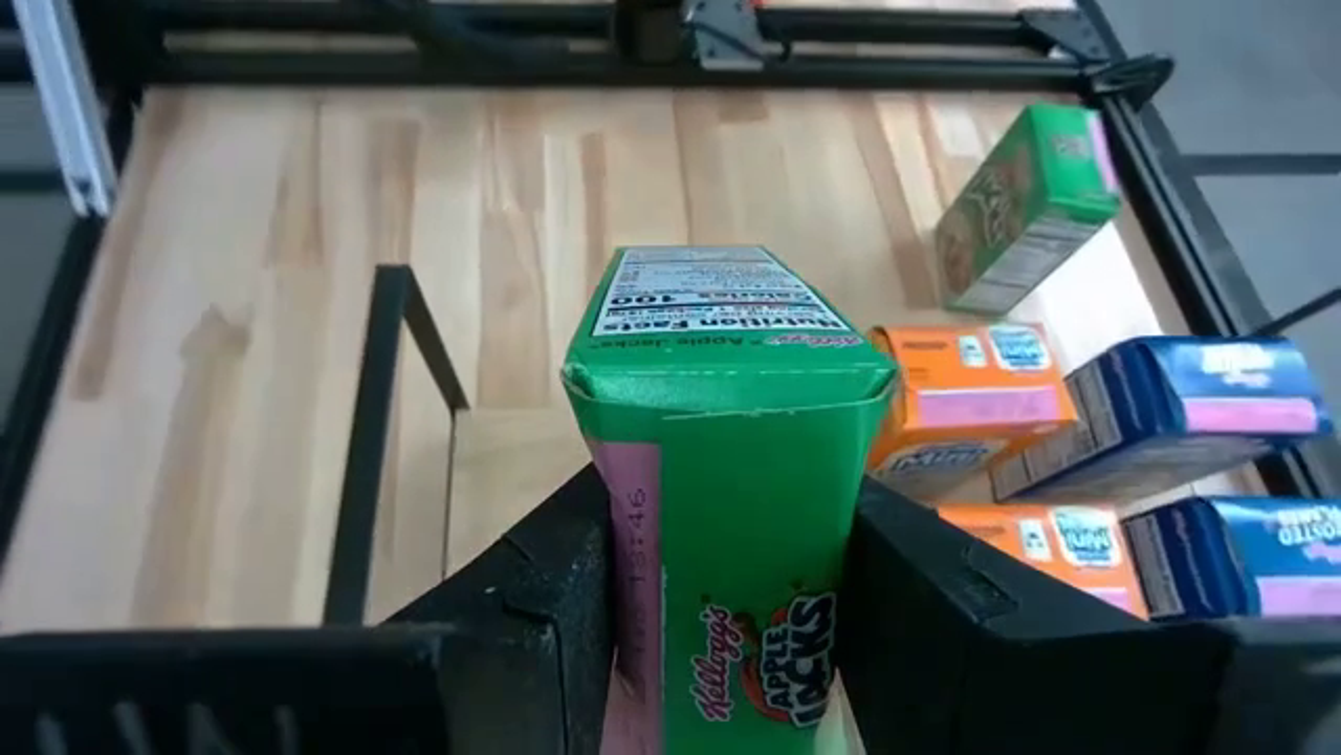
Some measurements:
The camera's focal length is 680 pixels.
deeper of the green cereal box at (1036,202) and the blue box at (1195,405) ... green cereal box
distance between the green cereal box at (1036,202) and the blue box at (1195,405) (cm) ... 15.8
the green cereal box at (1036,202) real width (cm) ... 7.9
